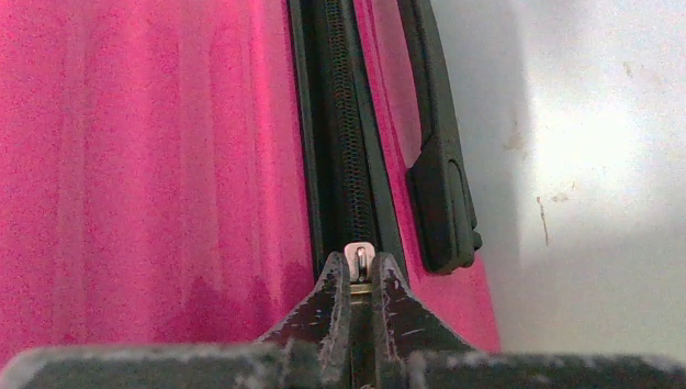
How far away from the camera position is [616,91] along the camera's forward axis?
0.732 ft

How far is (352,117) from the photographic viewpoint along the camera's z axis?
166 mm

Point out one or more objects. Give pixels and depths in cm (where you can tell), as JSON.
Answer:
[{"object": "black zipper", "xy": [340, 107], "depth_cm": 16.8}, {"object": "black carry handle", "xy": [434, 129]}]

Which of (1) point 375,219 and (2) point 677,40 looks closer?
(1) point 375,219

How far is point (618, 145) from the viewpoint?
218mm

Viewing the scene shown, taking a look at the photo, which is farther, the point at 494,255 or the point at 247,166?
the point at 494,255

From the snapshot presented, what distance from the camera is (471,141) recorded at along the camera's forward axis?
0.268m

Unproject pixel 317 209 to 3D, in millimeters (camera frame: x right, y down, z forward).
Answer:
(-9, 5, 161)

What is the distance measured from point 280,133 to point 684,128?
0.179 meters

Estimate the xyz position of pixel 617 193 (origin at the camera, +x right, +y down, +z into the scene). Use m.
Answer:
(0.130, 0.000, 0.215)

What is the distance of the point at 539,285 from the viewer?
0.232m

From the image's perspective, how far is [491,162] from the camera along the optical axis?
25.9 centimetres

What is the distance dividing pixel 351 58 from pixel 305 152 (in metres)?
0.039

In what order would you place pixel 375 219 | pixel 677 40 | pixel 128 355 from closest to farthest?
1. pixel 128 355
2. pixel 375 219
3. pixel 677 40

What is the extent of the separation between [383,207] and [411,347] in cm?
8.2

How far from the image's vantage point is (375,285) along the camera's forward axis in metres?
0.114

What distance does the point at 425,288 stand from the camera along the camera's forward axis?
0.178m

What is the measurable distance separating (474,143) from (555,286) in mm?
90
